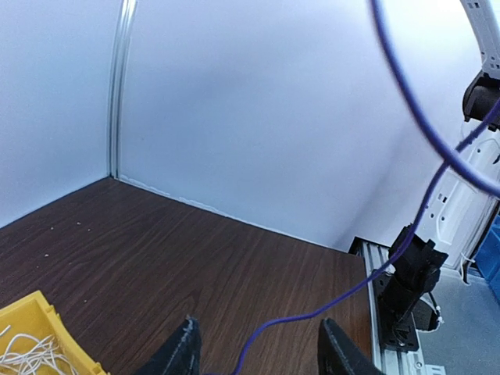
In this picture, the yellow plastic bin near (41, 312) is left of the gripper or right?
Left
Along the approach vector, what's the offset from the TCP to the yellow plastic bin in millimeters? A rough figure will do.
Approx. 59 mm
